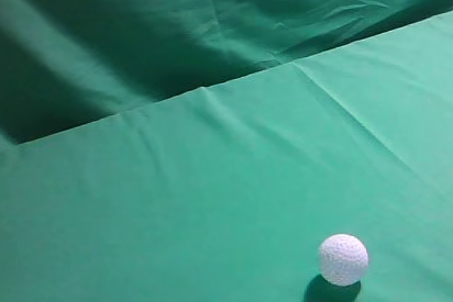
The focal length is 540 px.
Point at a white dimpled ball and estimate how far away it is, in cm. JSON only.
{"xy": [344, 258], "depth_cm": 40.8}
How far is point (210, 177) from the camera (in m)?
0.565
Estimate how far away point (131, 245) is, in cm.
49.8
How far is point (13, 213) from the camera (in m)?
0.553
